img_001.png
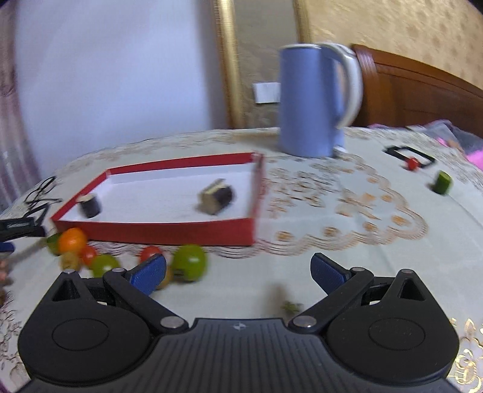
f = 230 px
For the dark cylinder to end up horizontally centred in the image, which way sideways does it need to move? right
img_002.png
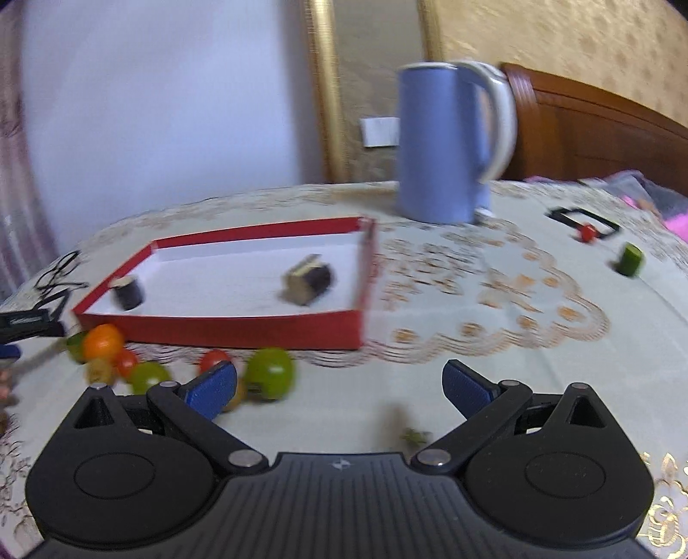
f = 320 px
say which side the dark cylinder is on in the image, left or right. left
